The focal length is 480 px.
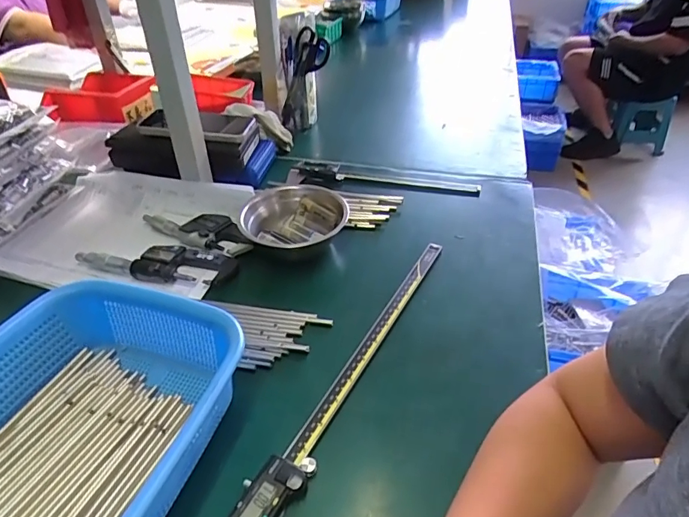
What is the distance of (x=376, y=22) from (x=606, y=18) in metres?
1.237

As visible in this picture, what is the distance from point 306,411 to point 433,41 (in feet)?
4.700

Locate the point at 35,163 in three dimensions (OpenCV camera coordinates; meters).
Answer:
(-0.393, -0.121, 0.610)

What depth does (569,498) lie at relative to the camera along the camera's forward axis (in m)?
0.311

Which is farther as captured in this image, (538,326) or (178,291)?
(178,291)

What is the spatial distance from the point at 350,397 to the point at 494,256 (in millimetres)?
265

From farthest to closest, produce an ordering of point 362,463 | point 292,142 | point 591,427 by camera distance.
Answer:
point 292,142 → point 362,463 → point 591,427

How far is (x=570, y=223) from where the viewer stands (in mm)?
1562

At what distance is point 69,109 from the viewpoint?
2.543 ft

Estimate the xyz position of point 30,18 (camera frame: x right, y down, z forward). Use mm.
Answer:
(-700, -535, 1072)

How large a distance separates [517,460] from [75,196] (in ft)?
2.050

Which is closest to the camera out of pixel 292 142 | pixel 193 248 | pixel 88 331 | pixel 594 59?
pixel 88 331

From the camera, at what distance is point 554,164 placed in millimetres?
1960

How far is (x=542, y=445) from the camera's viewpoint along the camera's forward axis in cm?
31.0

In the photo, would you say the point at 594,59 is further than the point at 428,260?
Yes

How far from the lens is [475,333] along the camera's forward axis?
47.6 centimetres

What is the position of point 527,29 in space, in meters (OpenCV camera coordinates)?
(0.858, -1.072, 2.251)

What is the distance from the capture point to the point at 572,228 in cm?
155.1

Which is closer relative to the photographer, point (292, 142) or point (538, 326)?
point (538, 326)

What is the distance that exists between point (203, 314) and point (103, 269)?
0.680ft

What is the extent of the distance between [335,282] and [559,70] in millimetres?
1926

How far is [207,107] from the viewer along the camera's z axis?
0.802m

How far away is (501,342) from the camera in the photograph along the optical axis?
18.45 inches
